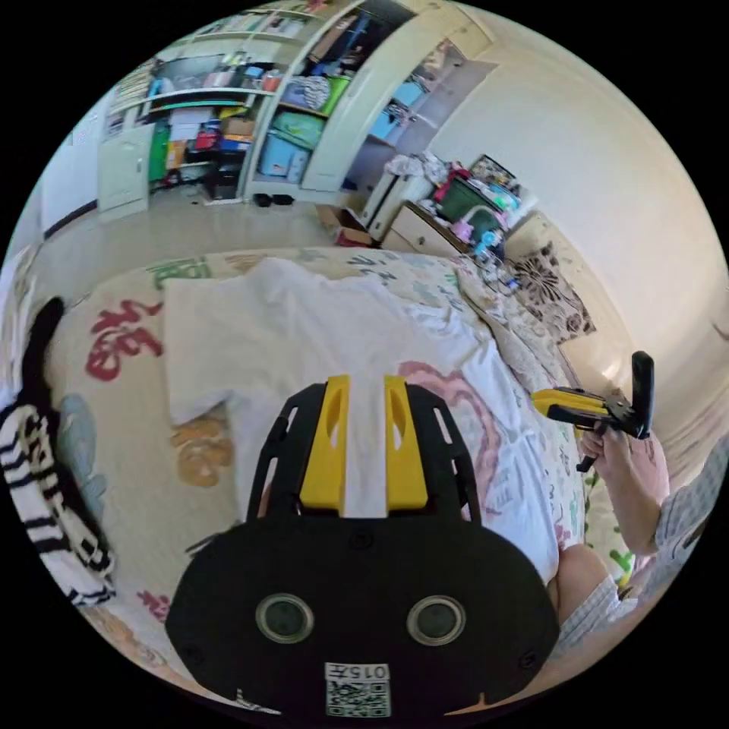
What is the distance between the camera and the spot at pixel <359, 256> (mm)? 473 millimeters
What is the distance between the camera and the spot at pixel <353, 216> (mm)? 1317 millimeters
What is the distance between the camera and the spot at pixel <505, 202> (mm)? 896 millimeters
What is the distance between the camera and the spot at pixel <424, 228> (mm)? 1116 millimeters
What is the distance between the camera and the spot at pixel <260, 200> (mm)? 1169 millimeters
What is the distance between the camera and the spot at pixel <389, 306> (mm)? 401 millimeters
